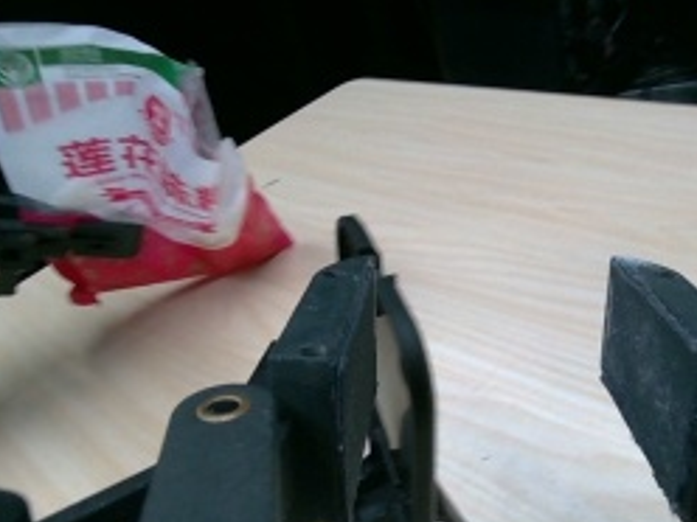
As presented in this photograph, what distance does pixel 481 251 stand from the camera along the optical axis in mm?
397

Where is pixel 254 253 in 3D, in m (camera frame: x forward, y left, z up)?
(0.462, 0.067, 0.005)

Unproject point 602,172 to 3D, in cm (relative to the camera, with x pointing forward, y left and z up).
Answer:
(42.7, -18.7, 6.5)

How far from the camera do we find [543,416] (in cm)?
28.0

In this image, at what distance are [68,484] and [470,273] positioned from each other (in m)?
0.255

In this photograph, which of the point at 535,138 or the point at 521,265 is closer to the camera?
the point at 521,265

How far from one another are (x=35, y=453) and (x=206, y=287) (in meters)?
0.147

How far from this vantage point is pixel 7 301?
1.797ft

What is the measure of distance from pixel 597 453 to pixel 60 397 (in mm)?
332

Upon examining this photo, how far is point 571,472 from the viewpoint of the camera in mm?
253

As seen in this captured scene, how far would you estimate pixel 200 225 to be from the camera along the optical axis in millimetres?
400

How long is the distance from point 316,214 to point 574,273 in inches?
8.84

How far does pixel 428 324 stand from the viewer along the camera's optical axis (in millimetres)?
358

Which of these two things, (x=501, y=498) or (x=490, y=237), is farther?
(x=490, y=237)

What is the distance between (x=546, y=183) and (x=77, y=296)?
33.4cm

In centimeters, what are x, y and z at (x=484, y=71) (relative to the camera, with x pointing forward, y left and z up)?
(165.0, -37.7, 52.3)

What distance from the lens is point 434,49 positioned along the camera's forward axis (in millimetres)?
1674

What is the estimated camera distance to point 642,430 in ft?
0.271

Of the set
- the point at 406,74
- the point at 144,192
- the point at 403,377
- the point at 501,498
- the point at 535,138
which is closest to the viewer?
the point at 403,377

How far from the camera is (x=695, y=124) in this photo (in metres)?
0.441

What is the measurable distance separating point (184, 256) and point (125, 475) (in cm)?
15.3

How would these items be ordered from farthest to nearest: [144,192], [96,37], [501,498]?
[144,192] → [96,37] → [501,498]

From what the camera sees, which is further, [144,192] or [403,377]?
[144,192]
